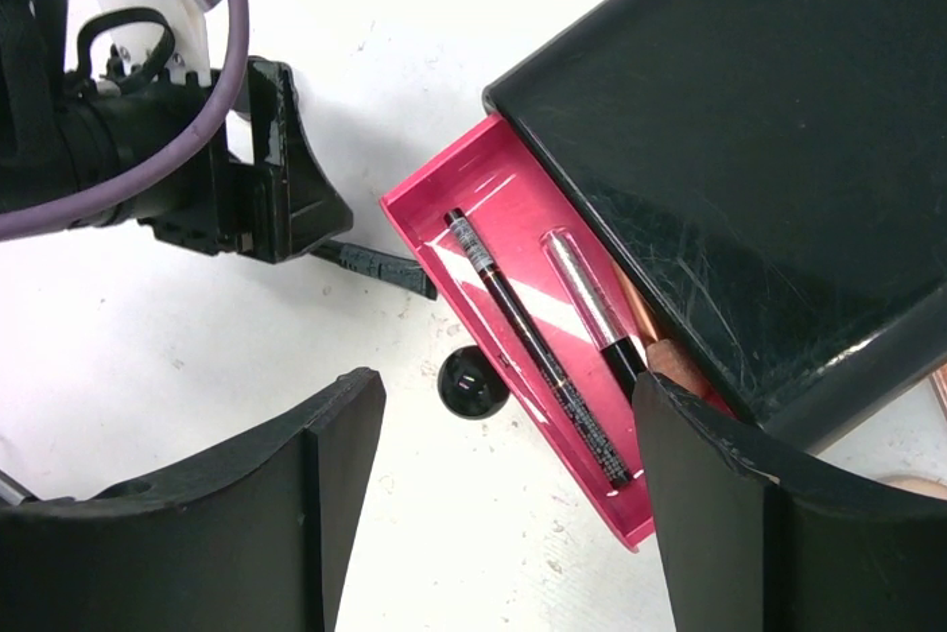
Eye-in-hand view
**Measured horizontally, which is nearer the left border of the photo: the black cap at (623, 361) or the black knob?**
the black knob

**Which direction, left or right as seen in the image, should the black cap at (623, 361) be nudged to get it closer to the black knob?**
left

